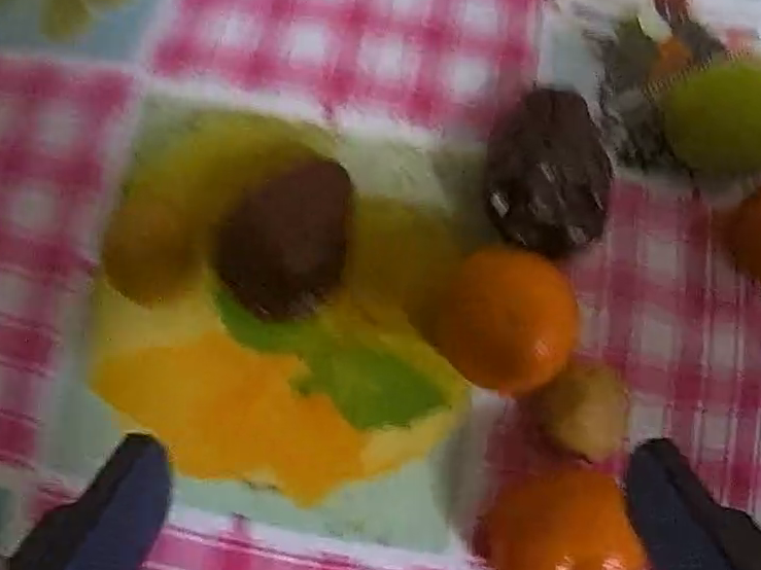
Suppose the robot picks up the dark fruit at column 547, row 171, then the brown avocado. Which way does its hand move between the picks, right or left? Left
With pixel rows counted downward from the top edge, which has the larger row number, the dark fruit at column 547, row 171 or the orange at column 560, row 541? The orange
Moving sideways, through which edge could the orange at column 560, row 541 leave the frame after the shorter trip: left or right? Right
Would shifting the orange at column 560, row 541 a little to the left in the picture bring it closer to the brown avocado there? Yes
